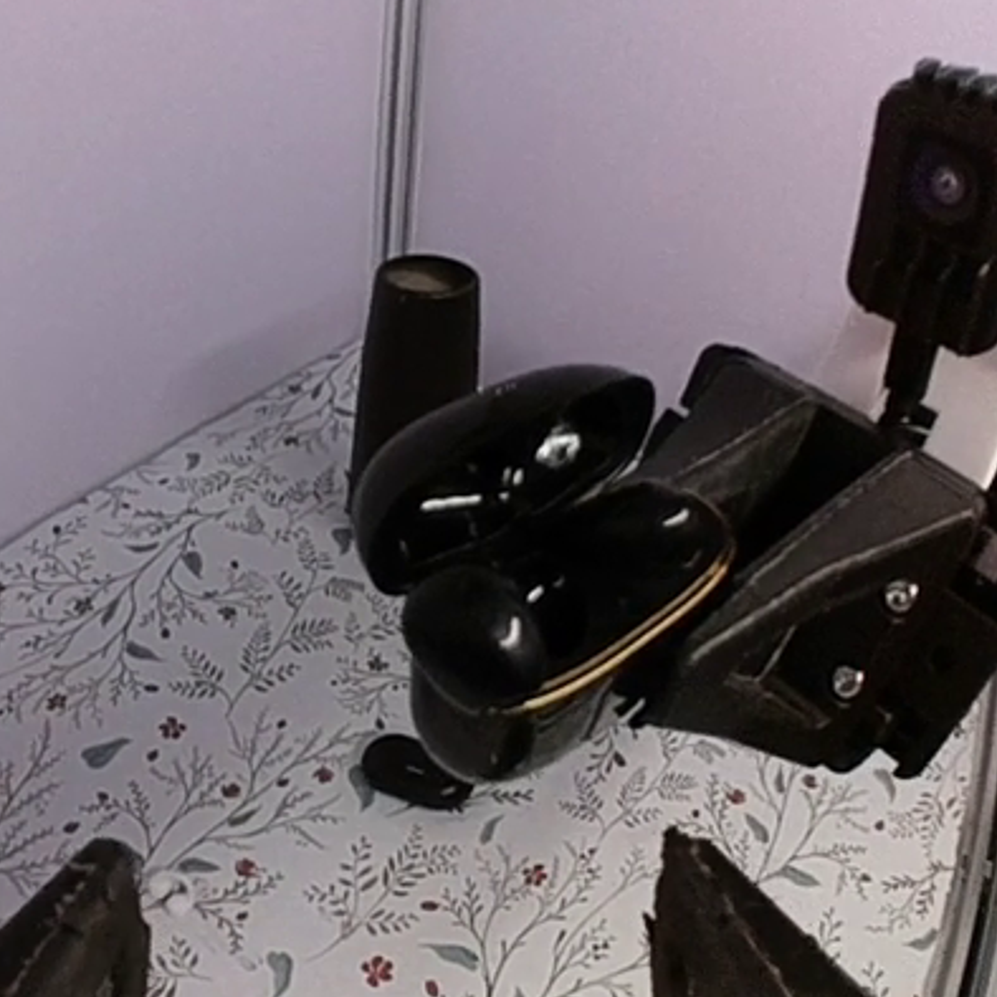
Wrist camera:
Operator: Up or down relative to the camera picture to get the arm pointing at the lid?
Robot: Up.
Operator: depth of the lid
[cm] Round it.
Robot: 12 cm.
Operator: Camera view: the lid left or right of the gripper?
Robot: Right.
